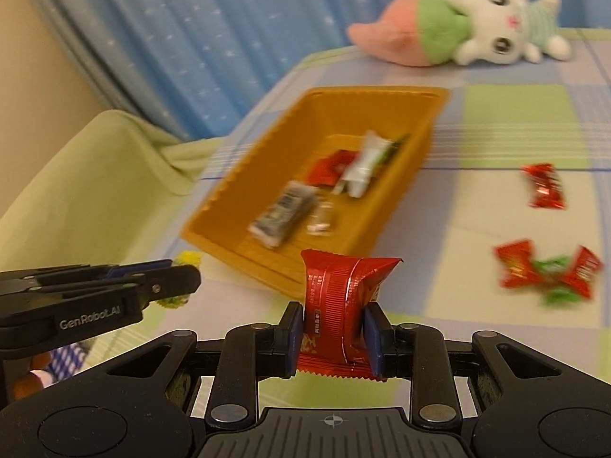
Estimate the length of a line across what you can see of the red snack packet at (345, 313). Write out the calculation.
Actual span ≈ 5.1 cm
Endpoints: (339, 376), (351, 256)
Span in the image = √((351 − 339)² + (376 − 256)²) = 121 px
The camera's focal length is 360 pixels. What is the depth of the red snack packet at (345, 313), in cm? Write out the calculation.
Distance from the camera = focal length × actual span ÷ span in the image = 360 × 5.1 ÷ 121 = 15.2 cm
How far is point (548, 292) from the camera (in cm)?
23.0
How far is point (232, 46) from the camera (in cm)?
89.7
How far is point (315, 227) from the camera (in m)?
0.372
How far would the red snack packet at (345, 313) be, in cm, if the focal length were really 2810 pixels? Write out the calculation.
Distance from the camera = focal length × actual span ÷ span in the image = 2810 × 5.1 ÷ 121 = 118.4 cm
